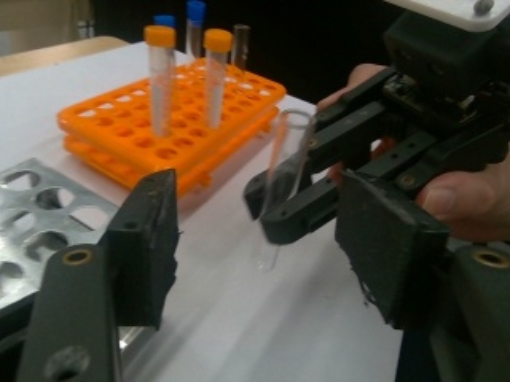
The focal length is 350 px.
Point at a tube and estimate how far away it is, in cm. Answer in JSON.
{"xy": [158, 34], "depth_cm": 24.3}
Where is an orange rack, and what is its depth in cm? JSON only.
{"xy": [112, 139], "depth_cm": 27.3}
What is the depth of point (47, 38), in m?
1.753
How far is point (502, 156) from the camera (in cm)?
16.6
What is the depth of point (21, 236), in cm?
15.7
